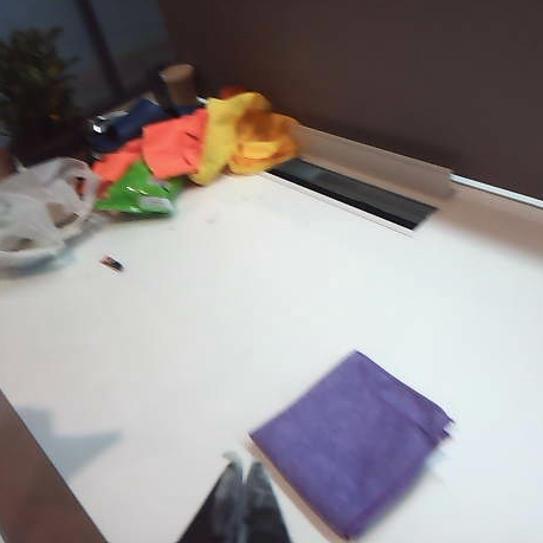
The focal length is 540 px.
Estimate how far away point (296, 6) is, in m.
0.879
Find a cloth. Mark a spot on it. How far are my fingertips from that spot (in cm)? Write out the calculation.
Where the fingertips would meet: pixel (247, 466), depth ≈ 9.6 cm
Cloth: pixel (353, 443), depth ≈ 55.3 cm
Forward = object depth - fingertip depth = 55.3 - 9.6 = 45.7 cm
Right of the fingertips ≈ 6.6 cm
Down from the fingertips ≈ 15.3 cm
Straight-line distance = √(forward² + right² + down²) = √(45.7² + 6.6² + 15.3²) = 48.6 cm
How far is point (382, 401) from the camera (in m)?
0.585
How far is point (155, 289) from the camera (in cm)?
81.5
